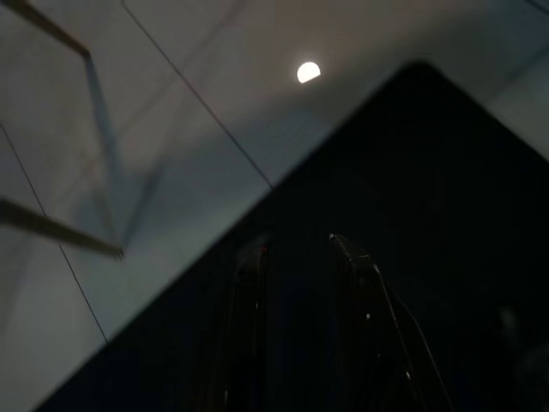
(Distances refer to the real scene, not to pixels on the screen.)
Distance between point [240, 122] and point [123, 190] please Best guess: 31.9cm.
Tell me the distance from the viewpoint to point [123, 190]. 79.4cm, roughly.
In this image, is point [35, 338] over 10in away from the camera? yes
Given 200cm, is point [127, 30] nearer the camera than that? yes
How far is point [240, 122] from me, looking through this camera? The camera is 74.2cm from point [240, 122].
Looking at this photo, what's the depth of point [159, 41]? The depth is 84.5cm.
